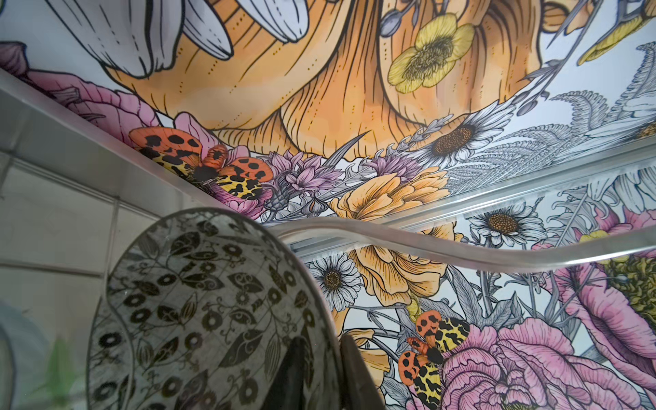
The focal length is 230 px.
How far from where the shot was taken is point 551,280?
41.3cm

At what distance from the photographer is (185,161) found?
23.4cm

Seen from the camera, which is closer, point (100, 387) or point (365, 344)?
point (100, 387)

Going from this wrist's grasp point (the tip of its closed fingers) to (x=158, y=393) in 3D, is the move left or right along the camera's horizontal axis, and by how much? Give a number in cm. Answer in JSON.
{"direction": "left", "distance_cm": 7.2}

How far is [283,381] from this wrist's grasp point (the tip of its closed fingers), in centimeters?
3.1

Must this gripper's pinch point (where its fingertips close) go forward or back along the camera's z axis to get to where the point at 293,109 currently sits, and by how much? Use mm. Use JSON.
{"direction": "forward", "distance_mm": 108}

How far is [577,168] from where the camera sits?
429 mm

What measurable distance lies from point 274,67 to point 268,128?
0.06m

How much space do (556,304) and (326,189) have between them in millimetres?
449

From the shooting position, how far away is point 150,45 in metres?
0.14

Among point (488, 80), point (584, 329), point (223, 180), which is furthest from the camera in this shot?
point (584, 329)

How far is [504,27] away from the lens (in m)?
0.18

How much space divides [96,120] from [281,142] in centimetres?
14.4

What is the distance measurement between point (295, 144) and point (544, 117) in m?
0.32

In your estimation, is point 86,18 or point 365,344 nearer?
point 86,18

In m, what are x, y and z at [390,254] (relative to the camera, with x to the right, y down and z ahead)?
(0.149, 0.077, 0.500)

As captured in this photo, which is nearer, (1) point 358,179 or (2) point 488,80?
(2) point 488,80

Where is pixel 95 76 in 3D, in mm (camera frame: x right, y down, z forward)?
(-146, -86, 149)

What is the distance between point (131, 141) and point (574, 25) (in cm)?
38.3

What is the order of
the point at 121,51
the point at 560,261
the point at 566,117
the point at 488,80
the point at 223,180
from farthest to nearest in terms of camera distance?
1. the point at 566,117
2. the point at 223,180
3. the point at 488,80
4. the point at 121,51
5. the point at 560,261

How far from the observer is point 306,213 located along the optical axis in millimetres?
406

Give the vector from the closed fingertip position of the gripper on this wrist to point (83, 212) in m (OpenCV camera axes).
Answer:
(-0.107, -0.053, 0.010)

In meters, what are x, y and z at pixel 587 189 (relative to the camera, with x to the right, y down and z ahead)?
(0.510, -0.051, 0.440)

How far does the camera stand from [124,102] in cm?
16.8

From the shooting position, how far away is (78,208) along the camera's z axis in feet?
0.34

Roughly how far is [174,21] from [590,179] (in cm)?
66.8

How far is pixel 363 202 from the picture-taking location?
0.42 meters
